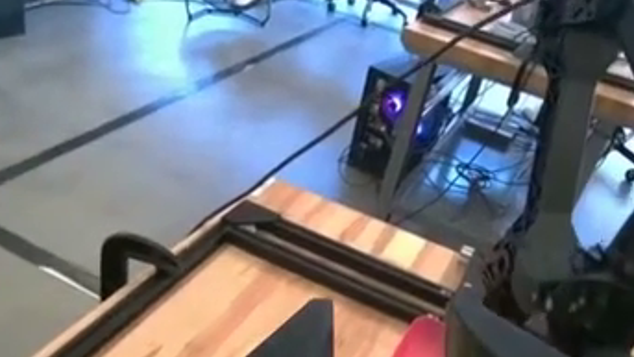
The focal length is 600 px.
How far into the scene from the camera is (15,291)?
1.840 m

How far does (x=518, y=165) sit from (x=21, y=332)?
2294mm

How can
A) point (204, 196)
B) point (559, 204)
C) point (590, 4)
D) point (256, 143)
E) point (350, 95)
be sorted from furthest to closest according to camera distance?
point (350, 95), point (256, 143), point (204, 196), point (559, 204), point (590, 4)

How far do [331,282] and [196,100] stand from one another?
2649 millimetres

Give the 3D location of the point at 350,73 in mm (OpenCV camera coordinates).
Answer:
(228, -697, 4070)

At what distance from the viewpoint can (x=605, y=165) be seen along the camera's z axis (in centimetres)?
335.0

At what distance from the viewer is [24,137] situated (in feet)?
8.647

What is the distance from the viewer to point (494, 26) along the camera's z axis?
2.058 m

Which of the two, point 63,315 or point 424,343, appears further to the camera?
point 63,315

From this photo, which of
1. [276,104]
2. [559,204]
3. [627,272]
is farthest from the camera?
[276,104]

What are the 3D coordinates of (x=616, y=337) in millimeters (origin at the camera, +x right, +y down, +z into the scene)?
(229, 121, 438)

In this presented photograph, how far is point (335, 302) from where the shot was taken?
0.731 m

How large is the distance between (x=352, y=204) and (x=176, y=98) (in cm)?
122.2

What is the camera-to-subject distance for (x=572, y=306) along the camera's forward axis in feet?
1.484

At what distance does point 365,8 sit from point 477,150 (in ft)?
8.388

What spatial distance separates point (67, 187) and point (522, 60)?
1725 mm

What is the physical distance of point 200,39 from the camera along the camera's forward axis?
404.1 centimetres

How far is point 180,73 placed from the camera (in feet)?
11.617

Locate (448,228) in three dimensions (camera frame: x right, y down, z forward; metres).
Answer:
(0.549, 0.210, 2.471)

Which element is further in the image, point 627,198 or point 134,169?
point 627,198

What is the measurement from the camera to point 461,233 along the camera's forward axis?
2.460 m

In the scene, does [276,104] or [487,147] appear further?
[276,104]

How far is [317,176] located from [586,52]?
2.186m
